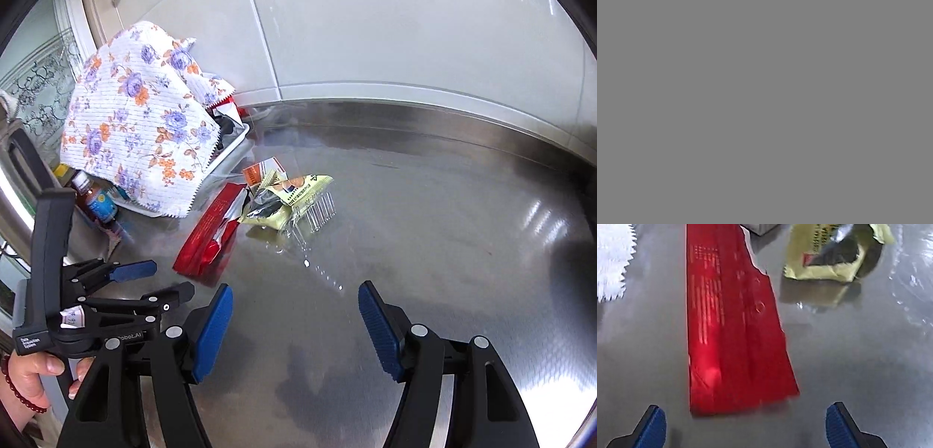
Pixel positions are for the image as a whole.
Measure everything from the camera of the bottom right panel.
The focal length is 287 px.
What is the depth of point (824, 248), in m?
0.17
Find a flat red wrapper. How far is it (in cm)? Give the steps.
Location: (736, 318)
Opposite edges: (686, 317), (777, 308)
Size in pixels = √((777 − 686)² + (317 − 308)²) = 91 px
Actual size ≈ 5.1 cm
Depth = focal length × actual size / size in pixels = 287 × 5.1 / 91 = 16.1 cm
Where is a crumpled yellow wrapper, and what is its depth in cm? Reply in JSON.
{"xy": [834, 238], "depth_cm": 16.4}
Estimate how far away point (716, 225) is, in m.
0.20
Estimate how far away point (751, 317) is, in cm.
15.5
